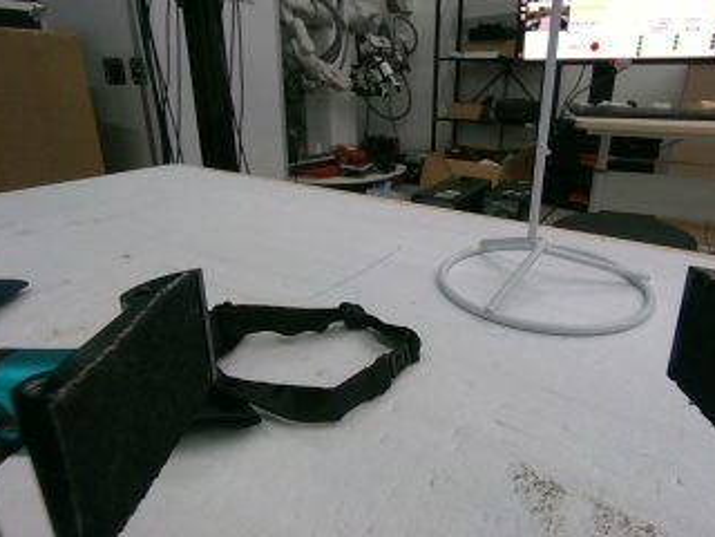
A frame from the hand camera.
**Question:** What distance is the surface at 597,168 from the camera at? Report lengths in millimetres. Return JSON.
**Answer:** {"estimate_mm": 1676}

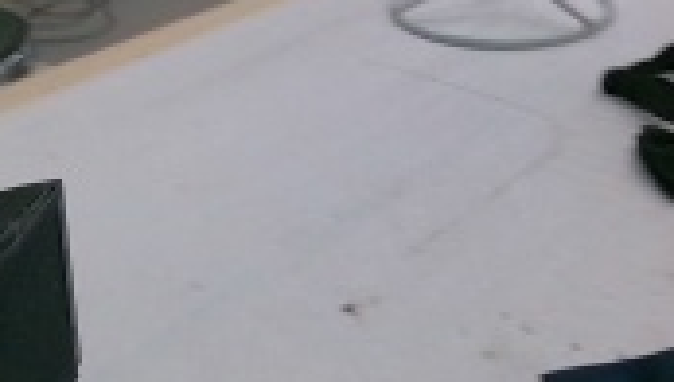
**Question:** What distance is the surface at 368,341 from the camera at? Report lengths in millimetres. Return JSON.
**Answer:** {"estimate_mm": 277}

